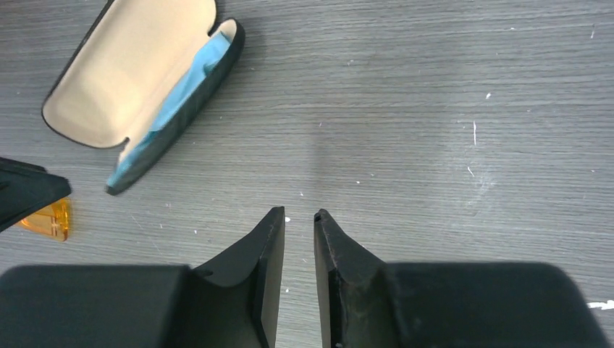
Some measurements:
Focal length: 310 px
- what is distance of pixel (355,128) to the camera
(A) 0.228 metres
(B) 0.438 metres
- (A) 0.228 metres
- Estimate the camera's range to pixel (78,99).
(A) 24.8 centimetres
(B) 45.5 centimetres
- (A) 24.8 centimetres
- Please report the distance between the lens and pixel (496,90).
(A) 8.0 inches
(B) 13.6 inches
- (A) 8.0 inches
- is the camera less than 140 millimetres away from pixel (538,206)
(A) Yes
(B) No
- (B) No
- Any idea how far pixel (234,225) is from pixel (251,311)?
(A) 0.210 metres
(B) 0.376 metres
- (A) 0.210 metres
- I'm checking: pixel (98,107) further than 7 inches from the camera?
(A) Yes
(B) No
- (A) Yes
